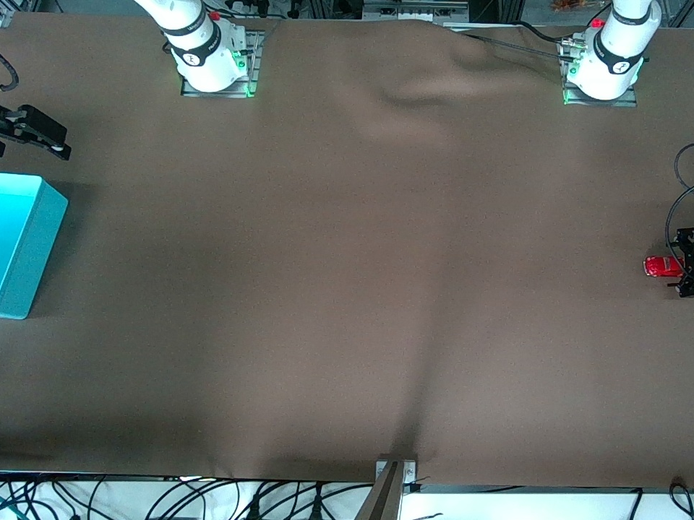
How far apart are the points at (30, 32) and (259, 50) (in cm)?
65.2
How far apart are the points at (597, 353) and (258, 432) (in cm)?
74.7
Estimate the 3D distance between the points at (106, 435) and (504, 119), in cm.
117.2
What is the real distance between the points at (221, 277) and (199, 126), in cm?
42.4
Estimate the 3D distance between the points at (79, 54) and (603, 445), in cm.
165.0
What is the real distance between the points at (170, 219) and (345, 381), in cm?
58.0
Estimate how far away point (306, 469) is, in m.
0.96
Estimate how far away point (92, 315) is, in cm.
106.3
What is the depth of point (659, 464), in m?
0.97
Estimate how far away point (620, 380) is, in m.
1.02
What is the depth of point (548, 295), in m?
1.08
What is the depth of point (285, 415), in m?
0.99
